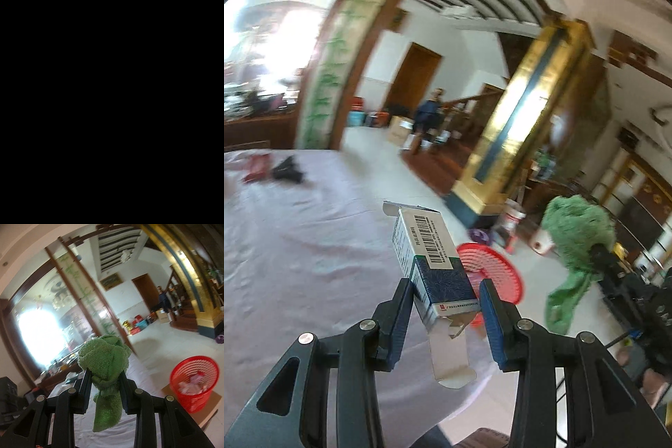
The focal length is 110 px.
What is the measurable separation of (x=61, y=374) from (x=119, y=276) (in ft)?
15.079

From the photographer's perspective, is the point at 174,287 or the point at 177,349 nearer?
the point at 177,349

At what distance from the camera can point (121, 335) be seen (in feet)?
4.220

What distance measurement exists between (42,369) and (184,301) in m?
3.768

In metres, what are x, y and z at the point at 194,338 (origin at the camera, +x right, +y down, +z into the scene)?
(1.651, 0.019, 1.632)

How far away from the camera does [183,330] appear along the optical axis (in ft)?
7.096

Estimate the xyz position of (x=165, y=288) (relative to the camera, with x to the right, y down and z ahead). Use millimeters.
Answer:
(2701, -2434, 4456)

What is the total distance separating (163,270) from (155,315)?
2.723m

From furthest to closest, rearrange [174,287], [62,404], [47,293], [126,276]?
[126,276] → [174,287] → [47,293] → [62,404]

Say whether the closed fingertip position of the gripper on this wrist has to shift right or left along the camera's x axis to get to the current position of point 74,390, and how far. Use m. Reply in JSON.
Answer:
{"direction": "left", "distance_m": 0.022}

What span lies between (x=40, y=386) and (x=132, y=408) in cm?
176.9

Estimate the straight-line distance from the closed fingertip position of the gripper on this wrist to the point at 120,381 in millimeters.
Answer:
32

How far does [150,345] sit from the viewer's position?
101.82 inches

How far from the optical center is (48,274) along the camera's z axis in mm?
1132

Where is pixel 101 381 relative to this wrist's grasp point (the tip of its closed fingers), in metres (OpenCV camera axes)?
(-0.002, 0.003, -0.022)

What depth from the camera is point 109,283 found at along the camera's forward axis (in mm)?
4325

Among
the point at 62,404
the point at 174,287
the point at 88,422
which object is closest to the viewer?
the point at 62,404

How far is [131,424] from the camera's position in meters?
0.256

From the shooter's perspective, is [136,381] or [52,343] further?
[52,343]

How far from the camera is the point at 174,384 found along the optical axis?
0.316 metres

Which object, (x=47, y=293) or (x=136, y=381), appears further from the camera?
(x=47, y=293)

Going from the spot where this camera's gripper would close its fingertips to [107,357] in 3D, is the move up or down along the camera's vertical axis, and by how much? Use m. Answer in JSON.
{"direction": "up", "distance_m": 0.022}

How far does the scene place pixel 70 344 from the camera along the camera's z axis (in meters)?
1.609

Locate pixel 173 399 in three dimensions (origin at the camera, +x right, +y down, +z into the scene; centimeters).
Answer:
(5.3, 5.1, 6.6)

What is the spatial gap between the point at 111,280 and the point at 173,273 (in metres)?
2.721

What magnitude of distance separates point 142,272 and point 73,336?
180.92 inches

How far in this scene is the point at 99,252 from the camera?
7.657 feet
